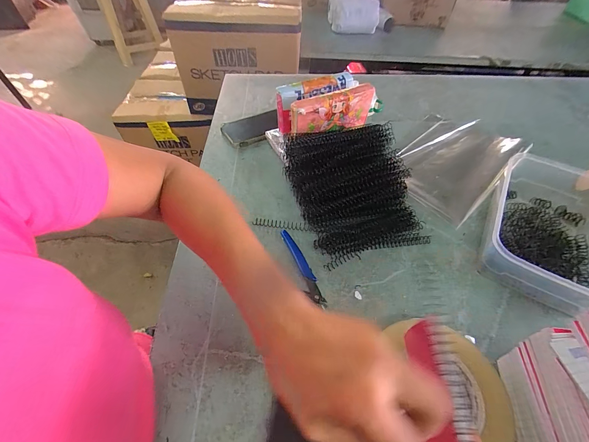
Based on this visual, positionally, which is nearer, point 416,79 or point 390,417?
point 390,417

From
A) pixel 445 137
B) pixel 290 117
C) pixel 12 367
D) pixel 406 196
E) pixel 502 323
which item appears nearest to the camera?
pixel 12 367

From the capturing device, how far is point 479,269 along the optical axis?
395 mm

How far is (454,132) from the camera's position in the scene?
0.620m

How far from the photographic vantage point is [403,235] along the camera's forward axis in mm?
418

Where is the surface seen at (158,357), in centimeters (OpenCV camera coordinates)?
(-15.5, 15.6, 31.3)

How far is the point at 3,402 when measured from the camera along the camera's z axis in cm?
13.5

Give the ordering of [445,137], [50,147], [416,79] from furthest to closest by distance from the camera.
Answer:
[416,79]
[445,137]
[50,147]

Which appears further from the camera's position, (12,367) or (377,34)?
(377,34)

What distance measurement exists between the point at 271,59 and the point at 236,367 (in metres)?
1.142

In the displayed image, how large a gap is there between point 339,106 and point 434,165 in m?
0.239

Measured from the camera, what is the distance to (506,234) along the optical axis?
1.391 feet

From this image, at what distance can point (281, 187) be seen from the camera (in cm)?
48.2

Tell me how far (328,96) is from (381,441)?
1.516ft

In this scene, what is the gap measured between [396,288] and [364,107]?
328 mm

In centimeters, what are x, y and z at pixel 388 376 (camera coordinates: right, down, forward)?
(5.3, 8.7, 15.4)

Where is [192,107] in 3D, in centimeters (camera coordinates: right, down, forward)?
(-46.6, -51.7, 125.6)

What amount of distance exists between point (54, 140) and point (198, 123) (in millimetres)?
1192

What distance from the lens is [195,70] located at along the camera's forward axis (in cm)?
111.9

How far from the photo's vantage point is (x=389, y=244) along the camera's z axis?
16.19 inches

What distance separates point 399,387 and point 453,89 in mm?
858

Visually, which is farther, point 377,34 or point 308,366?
point 377,34

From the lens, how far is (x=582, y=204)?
45.5 cm
